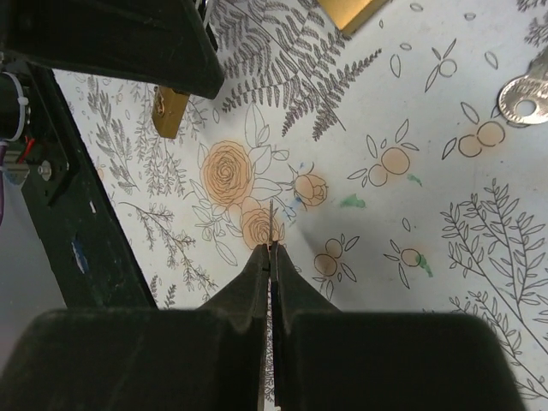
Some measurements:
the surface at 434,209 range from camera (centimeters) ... 14.1
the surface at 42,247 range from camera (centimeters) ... 35.1
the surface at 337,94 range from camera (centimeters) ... 16.0
